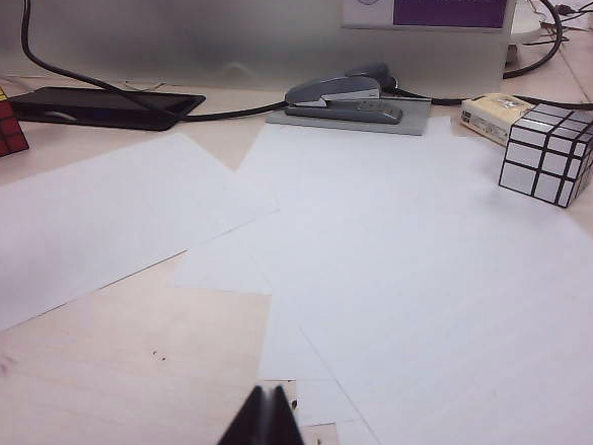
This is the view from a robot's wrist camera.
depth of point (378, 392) 24.4 cm
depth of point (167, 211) 39.8 cm
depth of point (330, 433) 22.8 cm
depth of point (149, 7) 61.3 cm
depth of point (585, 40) 72.5 cm
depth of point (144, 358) 27.4 cm
